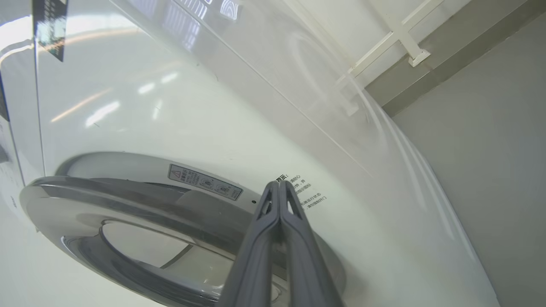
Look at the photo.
I'm trying to figure out if the spot at pixel (245, 83) or the spot at pixel (457, 91) is closer to the camera. Which?
A: the spot at pixel (245, 83)
B: the spot at pixel (457, 91)
A
